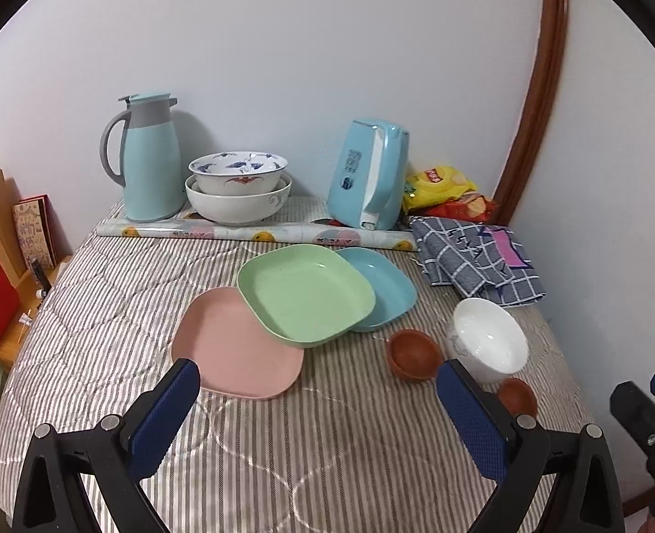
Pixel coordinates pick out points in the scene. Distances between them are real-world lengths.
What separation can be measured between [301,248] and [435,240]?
9.02 inches

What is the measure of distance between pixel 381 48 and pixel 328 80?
137 millimetres

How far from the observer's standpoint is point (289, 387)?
28.2 centimetres

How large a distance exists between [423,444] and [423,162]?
0.594 metres

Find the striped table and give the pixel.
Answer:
(92,328)

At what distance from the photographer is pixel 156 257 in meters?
0.399

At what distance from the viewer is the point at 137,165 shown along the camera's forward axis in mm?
396

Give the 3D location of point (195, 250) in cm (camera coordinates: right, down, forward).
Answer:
(-21.5, -2.7, 42.8)

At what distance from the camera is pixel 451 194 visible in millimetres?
555

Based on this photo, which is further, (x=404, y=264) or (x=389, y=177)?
(x=404, y=264)

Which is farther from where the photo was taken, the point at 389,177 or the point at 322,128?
the point at 322,128

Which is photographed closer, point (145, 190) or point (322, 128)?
point (145, 190)

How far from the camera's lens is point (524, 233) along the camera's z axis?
0.638m

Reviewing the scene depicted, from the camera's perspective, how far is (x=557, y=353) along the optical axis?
377mm

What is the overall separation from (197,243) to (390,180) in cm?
32.9

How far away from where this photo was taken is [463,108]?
54.5 cm

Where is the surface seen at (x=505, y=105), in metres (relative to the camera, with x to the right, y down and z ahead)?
(0.459, -0.418, 0.537)

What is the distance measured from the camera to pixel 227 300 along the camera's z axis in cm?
34.0
